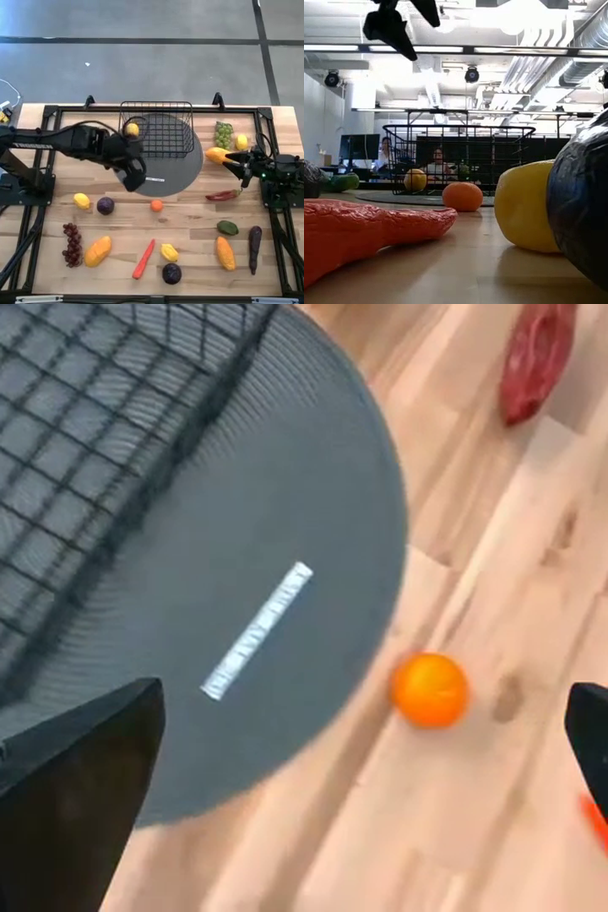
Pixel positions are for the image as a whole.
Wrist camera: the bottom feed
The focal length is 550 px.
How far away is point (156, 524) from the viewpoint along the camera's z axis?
13.28 inches

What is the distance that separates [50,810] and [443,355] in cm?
40.3

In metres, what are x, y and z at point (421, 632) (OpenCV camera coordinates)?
(0.075, 0.016, 0.345)

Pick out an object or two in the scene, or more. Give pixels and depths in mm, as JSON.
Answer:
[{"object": "small white label", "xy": [253, 634], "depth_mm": 332}]

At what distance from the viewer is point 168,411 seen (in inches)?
13.84

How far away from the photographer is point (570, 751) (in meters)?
0.341

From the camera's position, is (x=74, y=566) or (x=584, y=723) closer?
(x=584, y=723)

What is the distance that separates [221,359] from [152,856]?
0.309m

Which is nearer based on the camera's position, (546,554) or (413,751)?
(413,751)

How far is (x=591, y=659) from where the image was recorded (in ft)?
1.167

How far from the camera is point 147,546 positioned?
0.334 m

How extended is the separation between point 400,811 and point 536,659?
13.2cm

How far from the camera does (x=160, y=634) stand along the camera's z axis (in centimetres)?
32.6

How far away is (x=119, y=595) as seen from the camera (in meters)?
0.326

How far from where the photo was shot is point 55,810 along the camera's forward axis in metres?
0.071

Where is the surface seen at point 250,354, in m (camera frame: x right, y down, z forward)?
(-0.035, -0.170, 0.368)

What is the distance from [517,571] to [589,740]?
283mm

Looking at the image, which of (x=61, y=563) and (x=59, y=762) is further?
(x=61, y=563)
